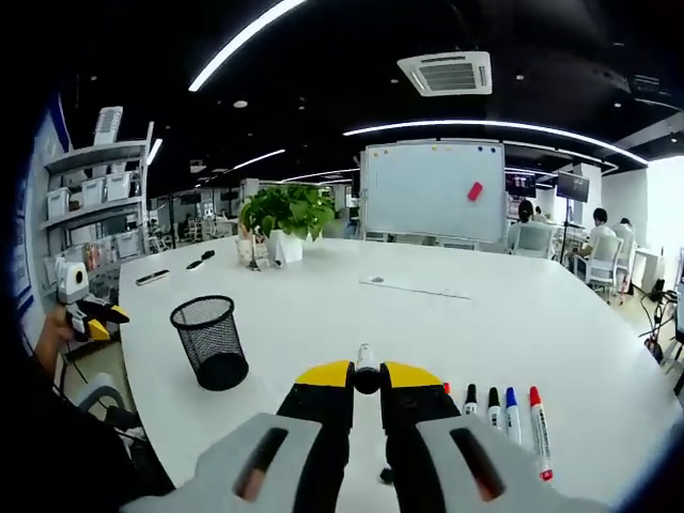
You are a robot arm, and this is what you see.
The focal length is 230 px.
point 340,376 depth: 8.7 cm
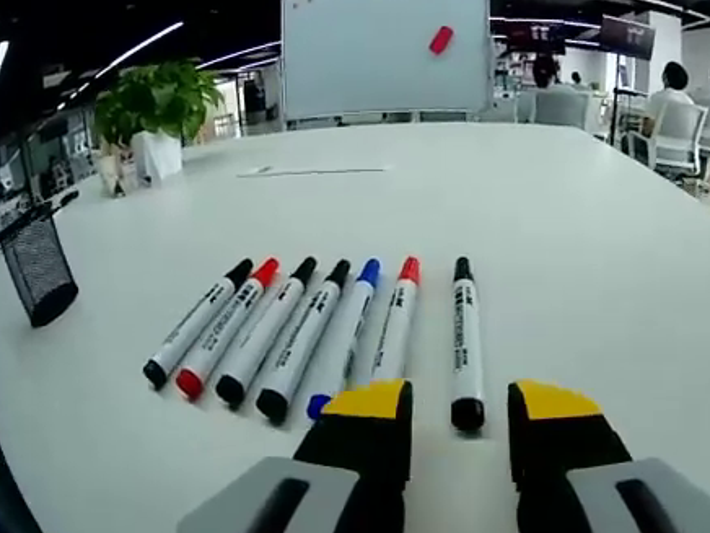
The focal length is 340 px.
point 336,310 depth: 21.3 cm
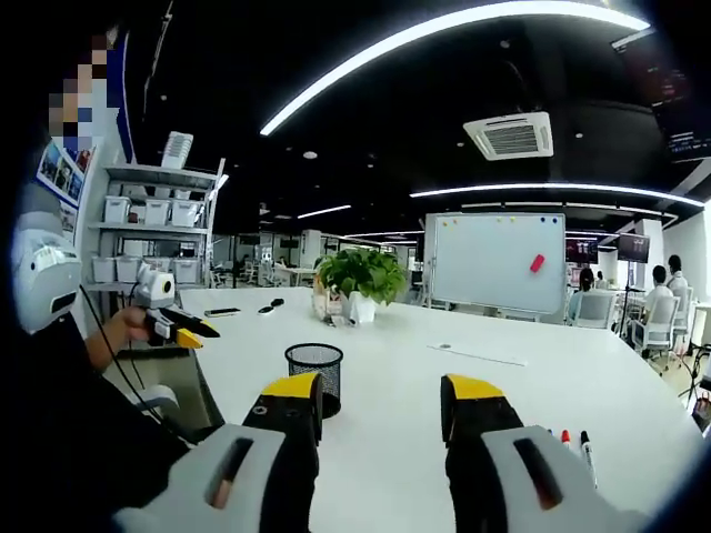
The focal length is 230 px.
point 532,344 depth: 62.8 cm
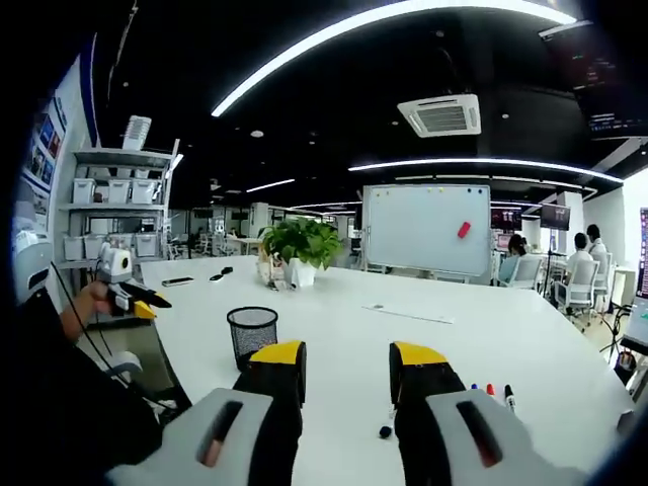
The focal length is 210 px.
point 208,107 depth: 213.9 cm
